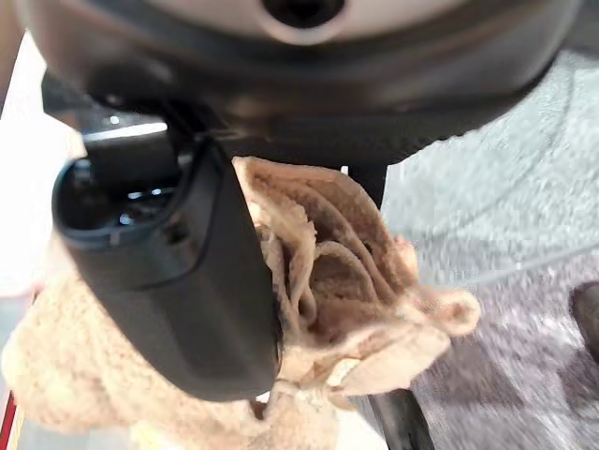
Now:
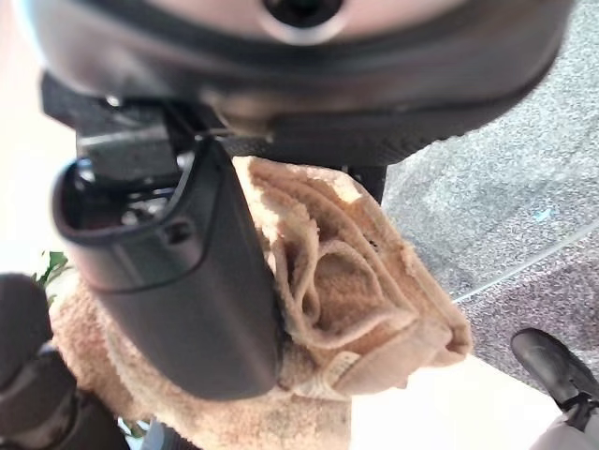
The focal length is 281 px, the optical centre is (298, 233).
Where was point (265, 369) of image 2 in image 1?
moved
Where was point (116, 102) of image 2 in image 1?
moved
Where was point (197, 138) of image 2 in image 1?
on the gripper
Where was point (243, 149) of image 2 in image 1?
on the gripper
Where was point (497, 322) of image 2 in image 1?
hidden
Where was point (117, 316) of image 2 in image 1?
on the gripper
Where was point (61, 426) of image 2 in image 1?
out of view
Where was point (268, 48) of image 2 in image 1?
on the gripper
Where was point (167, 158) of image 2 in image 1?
on the gripper
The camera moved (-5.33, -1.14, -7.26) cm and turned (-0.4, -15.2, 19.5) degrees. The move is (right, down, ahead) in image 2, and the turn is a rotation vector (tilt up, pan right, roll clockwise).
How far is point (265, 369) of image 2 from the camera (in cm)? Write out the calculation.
Match in image 1: it moved, so can't triangulate
Depth by eye ≈ 8.4 cm
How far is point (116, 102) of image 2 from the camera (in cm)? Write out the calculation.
Match in image 1: it moved, so can't triangulate
Depth by eye ≈ 5.0 cm
